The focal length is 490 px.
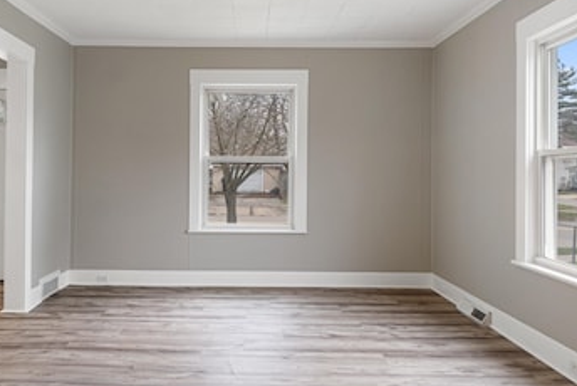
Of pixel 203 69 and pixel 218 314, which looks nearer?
pixel 218 314

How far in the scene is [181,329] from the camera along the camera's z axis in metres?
3.71

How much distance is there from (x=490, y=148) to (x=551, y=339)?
1469 millimetres

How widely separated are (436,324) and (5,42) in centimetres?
401

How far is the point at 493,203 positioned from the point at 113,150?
11.9 feet

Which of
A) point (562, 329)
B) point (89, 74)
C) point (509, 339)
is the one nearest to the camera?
point (562, 329)

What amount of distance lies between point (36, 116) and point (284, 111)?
2445 millimetres

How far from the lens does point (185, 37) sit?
4.84 metres

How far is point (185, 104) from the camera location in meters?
5.02

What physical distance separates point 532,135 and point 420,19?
1.57 metres

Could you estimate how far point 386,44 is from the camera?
16.8 feet

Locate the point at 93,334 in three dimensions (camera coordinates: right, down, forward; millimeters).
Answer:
(-1443, 1035, 3539)

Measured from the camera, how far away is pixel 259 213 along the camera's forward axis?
5.28 m

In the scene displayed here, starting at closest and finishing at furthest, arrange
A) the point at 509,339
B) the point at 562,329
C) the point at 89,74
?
1. the point at 562,329
2. the point at 509,339
3. the point at 89,74

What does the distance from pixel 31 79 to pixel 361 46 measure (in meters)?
3.22

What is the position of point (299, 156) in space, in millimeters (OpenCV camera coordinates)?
(102, -390, 5131)

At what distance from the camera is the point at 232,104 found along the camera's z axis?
17.0ft

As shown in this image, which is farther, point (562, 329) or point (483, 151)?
point (483, 151)

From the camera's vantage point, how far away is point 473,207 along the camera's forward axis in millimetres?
4265

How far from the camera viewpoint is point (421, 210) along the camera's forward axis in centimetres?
523

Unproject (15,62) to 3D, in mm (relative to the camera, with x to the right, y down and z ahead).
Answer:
(-2318, -1108, 3943)

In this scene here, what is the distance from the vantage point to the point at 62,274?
485 centimetres
